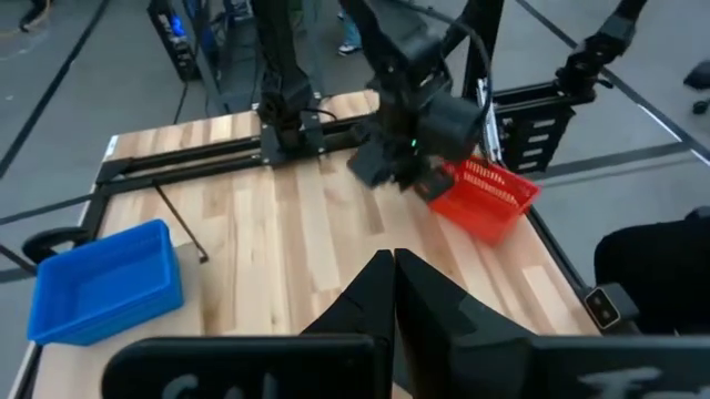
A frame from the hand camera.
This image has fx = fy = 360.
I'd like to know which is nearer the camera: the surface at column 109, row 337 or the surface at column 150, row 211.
The surface at column 109, row 337.
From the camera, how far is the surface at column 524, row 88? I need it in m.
0.800 meters.
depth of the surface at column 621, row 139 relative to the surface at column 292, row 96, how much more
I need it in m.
1.280 meters.
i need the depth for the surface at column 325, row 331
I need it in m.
0.060 meters.
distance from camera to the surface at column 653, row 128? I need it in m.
1.921 meters.
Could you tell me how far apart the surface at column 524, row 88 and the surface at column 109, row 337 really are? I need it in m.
0.883 meters.
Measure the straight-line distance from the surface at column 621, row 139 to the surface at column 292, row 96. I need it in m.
1.981 meters.
